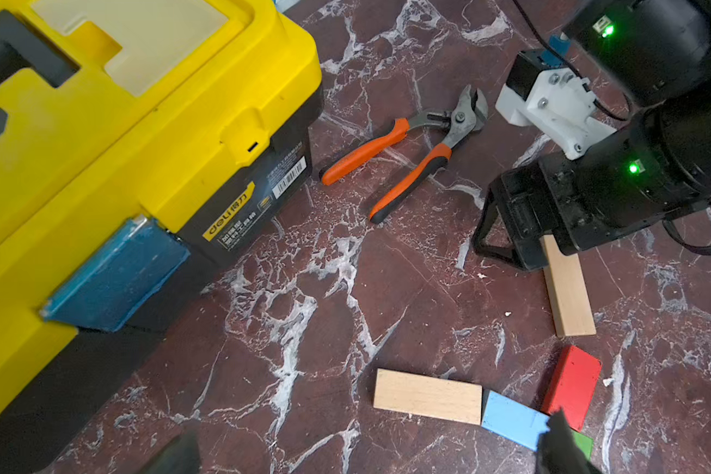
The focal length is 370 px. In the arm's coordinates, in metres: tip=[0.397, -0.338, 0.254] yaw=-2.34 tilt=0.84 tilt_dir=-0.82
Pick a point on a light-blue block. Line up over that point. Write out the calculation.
Light-blue block: pixel (513, 420)
Going straight down, the gripper lands at: (351, 408)
Gap right in the image ≈ 0.133 m
Gap up in the image ≈ -0.010 m
Image right, in the arm's axes = (cos(yaw), sin(yaw)) = (cos(-2.34), sin(-2.34)) = (-0.696, -0.718)
Image up, in the arm's axes = (-sin(yaw), cos(yaw)) = (0.718, -0.696)
Move = gap right × image right + gap up × image up = 0.133 × (-0.696, -0.718) + (-0.010) × (0.718, -0.696) = (-0.100, -0.089) m
Target = tip + move = (0.397, -0.338) + (-0.100, -0.089) = (0.297, -0.427) m
Distance to move = √((-0.100)² + (-0.089)²) = 0.134 m
Lined up to begin with (within 0.02 m)? 0.134 ≥ 0.02, so no
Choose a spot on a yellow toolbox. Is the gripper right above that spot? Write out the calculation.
Yellow toolbox: pixel (77, 151)
Going straight down, the gripper lands at: (351, 408)
Gap right in the image ≈ -0.140 m
Gap up in the image ≈ 0.118 m
Image right, in the arm's axes = (cos(yaw), sin(yaw)) = (cos(-2.34), sin(-2.34)) = (-0.696, -0.718)
Image up, in the arm's axes = (-sin(yaw), cos(yaw)) = (0.718, -0.696)
Move = gap right × image right + gap up × image up = -0.140 × (-0.696, -0.718) + 0.118 × (0.718, -0.696) = (0.182, 0.018) m
Target = tip + move = (0.397, -0.338) + (0.182, 0.018) = (0.579, -0.320) m
Distance to move = √(0.182² + 0.018²) = 0.183 m
Lined up (within 0.02 m)? 0.183 ≥ 0.02, so no
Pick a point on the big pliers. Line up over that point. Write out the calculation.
Big pliers: pixel (461, 121)
Going straight down, the gripper lands at: (351, 408)
Gap right in the image ≈ 0.116 m
Gap up in the image ≈ 0.264 m
Image right, in the arm's axes = (cos(yaw), sin(yaw)) = (cos(-2.34), sin(-2.34)) = (-0.696, -0.718)
Image up, in the arm's axes = (-sin(yaw), cos(yaw)) = (0.718, -0.696)
Move = gap right × image right + gap up × image up = 0.116 × (-0.696, -0.718) + 0.264 × (0.718, -0.696) = (0.109, -0.267) m
Target = tip + move = (0.397, -0.338) + (0.109, -0.267) = (0.506, -0.605) m
Distance to move = √(0.109² + (-0.267)²) = 0.288 m
Lined up to begin with (within 0.02 m)? 0.288 ≥ 0.02, so no
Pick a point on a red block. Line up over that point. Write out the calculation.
Red block: pixel (578, 370)
Going straight down, the gripper lands at: (351, 408)
Gap right in the image ≈ 0.197 m
Gap up in the image ≈ 0.027 m
Image right, in the arm's axes = (cos(yaw), sin(yaw)) = (cos(-2.34), sin(-2.34)) = (-0.696, -0.718)
Image up, in the arm's axes = (-sin(yaw), cos(yaw)) = (0.718, -0.696)
Move = gap right × image right + gap up × image up = 0.197 × (-0.696, -0.718) + 0.027 × (0.718, -0.696) = (-0.118, -0.160) m
Target = tip + move = (0.397, -0.338) + (-0.118, -0.160) = (0.279, -0.498) m
Distance to move = √((-0.118)² + (-0.160)²) = 0.199 m
Lined up to begin with (within 0.02 m)? 0.199 ≥ 0.02, so no
